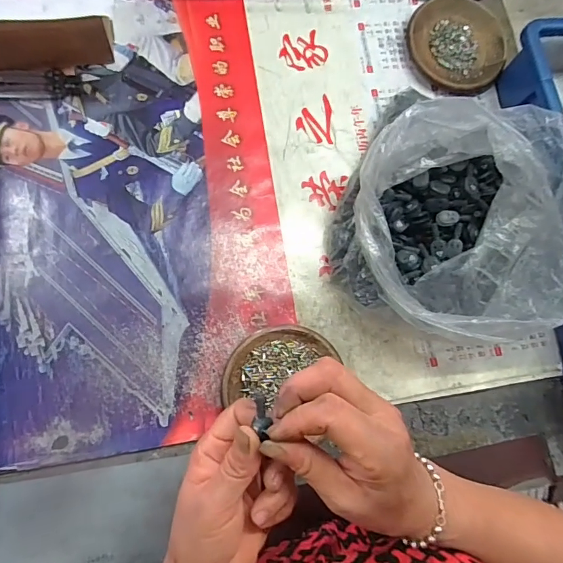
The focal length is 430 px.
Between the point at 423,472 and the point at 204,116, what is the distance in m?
0.381

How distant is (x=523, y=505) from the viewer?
33.5 centimetres

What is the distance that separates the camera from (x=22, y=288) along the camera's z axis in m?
0.392

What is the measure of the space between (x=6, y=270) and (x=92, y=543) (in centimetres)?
25.5

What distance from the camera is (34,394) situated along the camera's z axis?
37.7 cm

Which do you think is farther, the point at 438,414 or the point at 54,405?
the point at 438,414

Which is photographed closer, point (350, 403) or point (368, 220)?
point (350, 403)

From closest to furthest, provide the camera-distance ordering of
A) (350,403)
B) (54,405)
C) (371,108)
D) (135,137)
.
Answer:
(350,403), (54,405), (135,137), (371,108)

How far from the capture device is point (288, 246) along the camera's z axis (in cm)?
44.3

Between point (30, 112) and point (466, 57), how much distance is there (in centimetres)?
47.6

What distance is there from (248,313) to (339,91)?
0.266 metres

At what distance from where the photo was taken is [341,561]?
30.1 centimetres

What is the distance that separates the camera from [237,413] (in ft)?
0.970

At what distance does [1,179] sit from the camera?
40.3 cm

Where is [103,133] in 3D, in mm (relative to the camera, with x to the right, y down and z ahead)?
(-182, -151, 429)

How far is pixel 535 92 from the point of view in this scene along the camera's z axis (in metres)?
0.445

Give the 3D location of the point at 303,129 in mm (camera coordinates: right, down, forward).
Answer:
(22, -163, 468)

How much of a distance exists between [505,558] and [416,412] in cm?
14.4

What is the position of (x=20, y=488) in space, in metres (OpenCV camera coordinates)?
(-0.225, 0.178, 0.358)

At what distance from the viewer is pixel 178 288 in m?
0.417

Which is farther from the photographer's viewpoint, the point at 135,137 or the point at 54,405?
the point at 135,137

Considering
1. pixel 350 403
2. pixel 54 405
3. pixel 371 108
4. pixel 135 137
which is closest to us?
pixel 350 403

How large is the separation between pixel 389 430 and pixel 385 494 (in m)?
0.037
